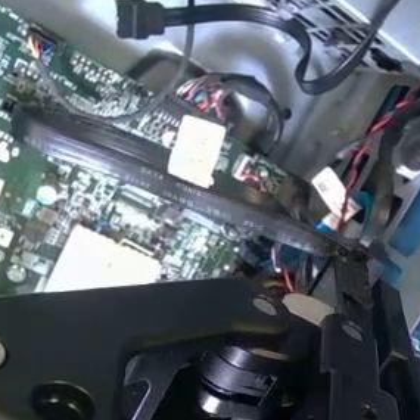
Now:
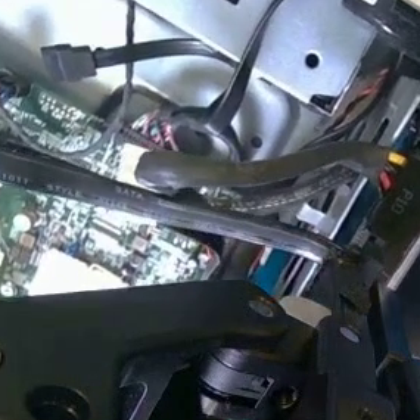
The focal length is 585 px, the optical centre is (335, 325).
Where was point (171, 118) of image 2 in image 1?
[222, 84]
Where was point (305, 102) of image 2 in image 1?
[415, 64]
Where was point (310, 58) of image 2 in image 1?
out of view
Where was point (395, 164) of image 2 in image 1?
out of view
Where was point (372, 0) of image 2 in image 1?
out of view
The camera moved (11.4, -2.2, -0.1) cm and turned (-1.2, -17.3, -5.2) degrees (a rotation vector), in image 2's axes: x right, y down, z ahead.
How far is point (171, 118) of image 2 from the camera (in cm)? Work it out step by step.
In image 1: (222, 84)
Lens distortion: small
Corrected for the turn = (222, 84) rotated by (1.2, 17.3, 5.2) degrees = (423, 70)
Disparity in x = 423 - 171 = 252 px
Pixels from centre = 423 - 335 = 88 px
Depth = (focal length * move right - pixels from centre * move ahead) / disparity = (585 * 11.4 - 88 * (-0.1)) / 252 = (6669 - (-8.8)) / 252 = 6677.8 / 252 = 26.5 cm
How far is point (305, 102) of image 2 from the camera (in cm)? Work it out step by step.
In image 1: (415, 64)
Lens distortion: small
Corrected for the turn = (415, 64) rotated by (1.2, 17.3, 5.2) degrees = (638, 40)
Disparity in x = 638 - 305 = 333 px
Pixels from centre = 638 - 335 = 303 px
Depth = (focal length * move right - pixels from centre * move ahead) / disparity = (585 * 11.4 - 303 * (-0.1)) / 333 = (6669 - (-30.3)) / 333 = 6699.3 / 333 = 20.1 cm
